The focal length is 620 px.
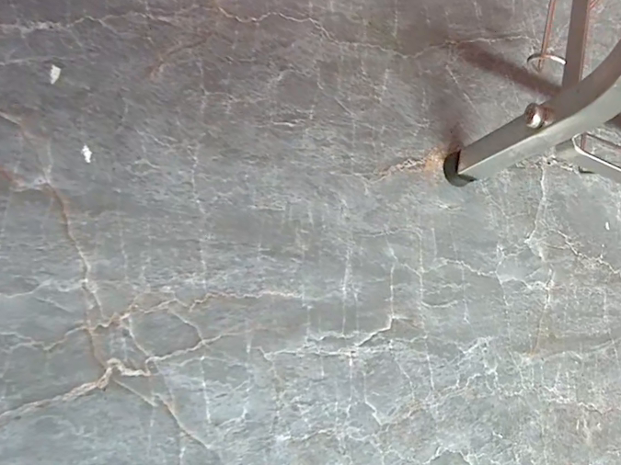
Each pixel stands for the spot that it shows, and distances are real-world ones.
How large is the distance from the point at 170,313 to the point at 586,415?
20.4cm

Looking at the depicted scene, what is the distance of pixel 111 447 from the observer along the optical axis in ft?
0.832

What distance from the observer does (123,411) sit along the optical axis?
0.255 metres

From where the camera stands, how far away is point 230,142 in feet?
0.884

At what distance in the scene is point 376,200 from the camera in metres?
0.284

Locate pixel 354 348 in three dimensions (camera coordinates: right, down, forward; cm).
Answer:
(2.1, 4.6, 27.7)

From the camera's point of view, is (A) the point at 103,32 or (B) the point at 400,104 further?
(B) the point at 400,104

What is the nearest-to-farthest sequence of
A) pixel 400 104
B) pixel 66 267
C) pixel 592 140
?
1. pixel 66 267
2. pixel 400 104
3. pixel 592 140

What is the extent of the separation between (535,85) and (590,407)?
0.533ft

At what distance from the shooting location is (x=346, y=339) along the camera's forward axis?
27.7cm

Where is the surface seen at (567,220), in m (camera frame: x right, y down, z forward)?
(0.136, -0.005, 0.310)

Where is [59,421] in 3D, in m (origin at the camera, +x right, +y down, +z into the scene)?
(-0.079, 0.058, 0.250)

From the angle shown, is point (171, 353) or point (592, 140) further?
point (592, 140)

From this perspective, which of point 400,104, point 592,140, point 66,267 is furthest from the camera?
point 592,140

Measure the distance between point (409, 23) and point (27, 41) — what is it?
153mm

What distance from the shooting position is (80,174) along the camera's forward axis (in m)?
0.255

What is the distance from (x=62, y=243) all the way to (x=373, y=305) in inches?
4.63

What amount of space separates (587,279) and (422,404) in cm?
11.0

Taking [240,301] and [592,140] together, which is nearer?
[240,301]

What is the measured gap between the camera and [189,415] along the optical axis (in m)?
0.260

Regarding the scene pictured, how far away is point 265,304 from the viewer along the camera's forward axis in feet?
0.883

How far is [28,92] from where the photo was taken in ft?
0.831

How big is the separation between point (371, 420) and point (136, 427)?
88 millimetres
